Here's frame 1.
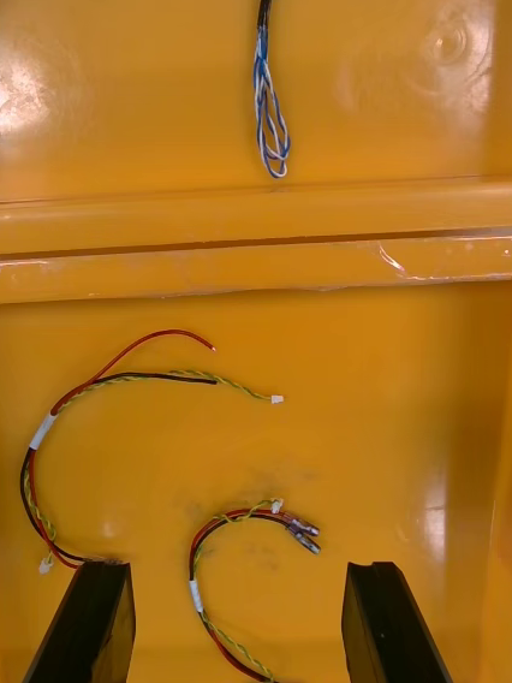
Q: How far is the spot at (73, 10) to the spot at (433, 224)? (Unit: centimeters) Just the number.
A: 17.3
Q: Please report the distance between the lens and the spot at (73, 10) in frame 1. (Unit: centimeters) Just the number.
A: 19.7
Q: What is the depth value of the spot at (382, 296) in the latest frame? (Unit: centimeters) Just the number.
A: 23.5
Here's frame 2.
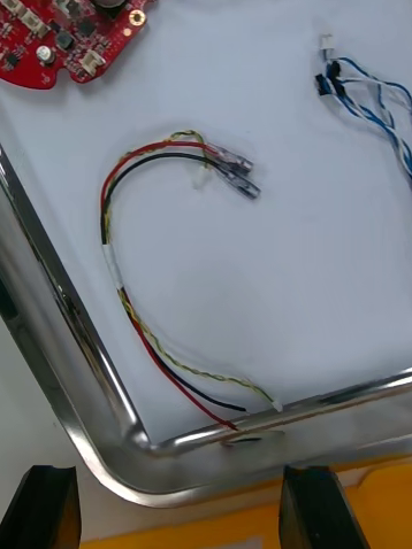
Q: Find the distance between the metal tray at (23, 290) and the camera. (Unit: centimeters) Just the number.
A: 21.3
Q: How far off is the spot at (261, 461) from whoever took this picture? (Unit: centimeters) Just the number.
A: 22.9
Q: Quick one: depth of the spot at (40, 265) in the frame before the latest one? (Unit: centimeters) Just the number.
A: 16.2
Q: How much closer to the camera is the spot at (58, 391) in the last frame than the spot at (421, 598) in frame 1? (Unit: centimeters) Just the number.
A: 6.4
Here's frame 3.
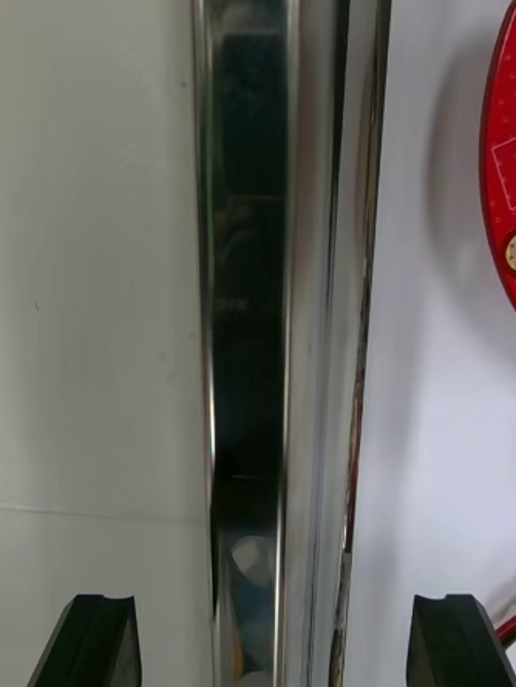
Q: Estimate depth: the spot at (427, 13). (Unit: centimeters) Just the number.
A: 8.6
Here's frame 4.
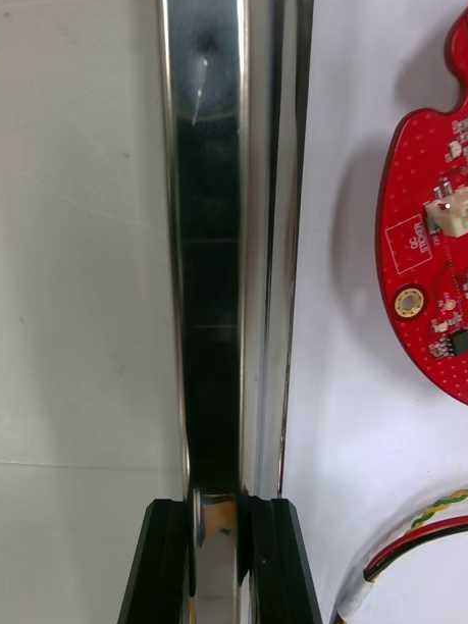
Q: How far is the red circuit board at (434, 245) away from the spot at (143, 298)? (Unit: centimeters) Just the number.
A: 6.4
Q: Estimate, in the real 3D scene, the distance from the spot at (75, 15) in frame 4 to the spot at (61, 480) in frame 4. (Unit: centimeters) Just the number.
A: 12.1
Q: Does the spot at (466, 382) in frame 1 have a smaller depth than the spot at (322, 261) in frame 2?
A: No.
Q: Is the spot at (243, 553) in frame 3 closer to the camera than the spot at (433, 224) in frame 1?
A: Yes.
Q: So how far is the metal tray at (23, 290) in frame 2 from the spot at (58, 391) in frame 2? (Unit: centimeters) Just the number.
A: 5.3
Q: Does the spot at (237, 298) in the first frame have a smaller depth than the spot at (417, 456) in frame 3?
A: No.
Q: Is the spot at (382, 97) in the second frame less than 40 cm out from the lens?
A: Yes.
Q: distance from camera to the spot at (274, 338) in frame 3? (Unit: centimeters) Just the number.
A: 7.9
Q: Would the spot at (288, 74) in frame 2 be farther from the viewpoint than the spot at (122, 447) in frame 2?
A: No.
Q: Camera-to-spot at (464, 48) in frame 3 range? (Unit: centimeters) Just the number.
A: 8.8
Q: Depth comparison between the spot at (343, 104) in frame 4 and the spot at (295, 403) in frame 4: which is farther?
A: spot at (295, 403) in frame 4
